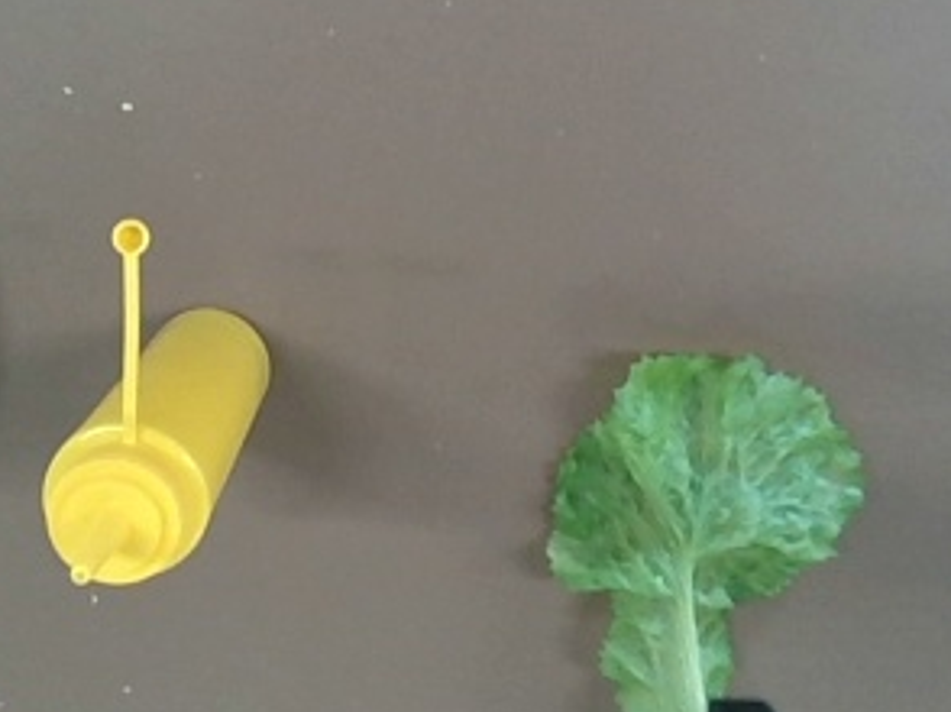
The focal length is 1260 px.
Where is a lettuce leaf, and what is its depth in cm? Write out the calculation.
Pixel: (706, 490)
Edge pixels: (602, 665), (778, 374)
Size in the image = sqrt((778 - 602)^2 + (665 - 374)^2) = 340 px
True size: about 13.5 cm
Distance from the camera = focal length * true size / size in the image = 1260 * 13.5 / 340 = 50.0 cm
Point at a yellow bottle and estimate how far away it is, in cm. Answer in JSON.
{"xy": [134, 483], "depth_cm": 34.2}
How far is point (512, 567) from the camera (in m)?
0.511
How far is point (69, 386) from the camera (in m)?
0.495
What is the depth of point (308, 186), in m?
0.477
